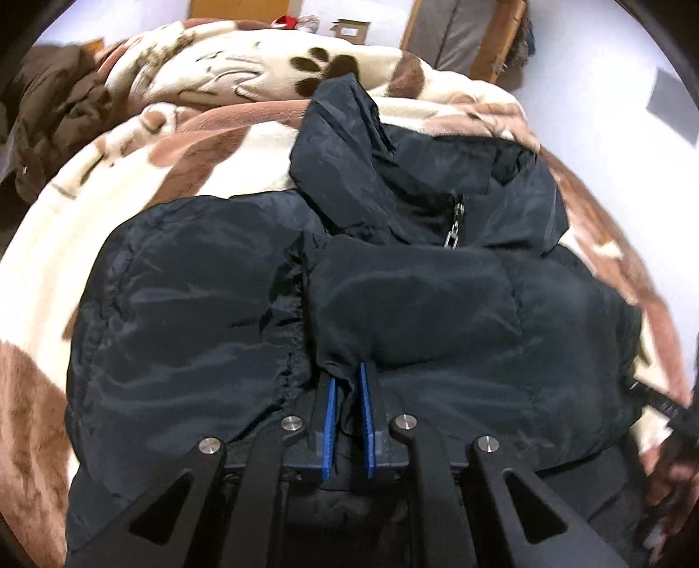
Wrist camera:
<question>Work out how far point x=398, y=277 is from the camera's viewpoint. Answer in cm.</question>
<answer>It's roughly 12.3cm from the lens.</answer>
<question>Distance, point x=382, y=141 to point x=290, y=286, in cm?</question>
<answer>Best guess: 18.1cm.</answer>
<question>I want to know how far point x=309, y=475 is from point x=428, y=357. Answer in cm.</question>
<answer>7.4cm</answer>
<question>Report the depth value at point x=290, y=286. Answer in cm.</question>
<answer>12.1cm.</answer>
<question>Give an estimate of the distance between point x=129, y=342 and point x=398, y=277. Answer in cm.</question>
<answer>That's roughly 12.6cm.</answer>
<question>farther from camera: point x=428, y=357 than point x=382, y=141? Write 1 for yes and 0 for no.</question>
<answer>0</answer>
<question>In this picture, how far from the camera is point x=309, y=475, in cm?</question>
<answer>Roughly 6.2cm from the viewpoint.</answer>
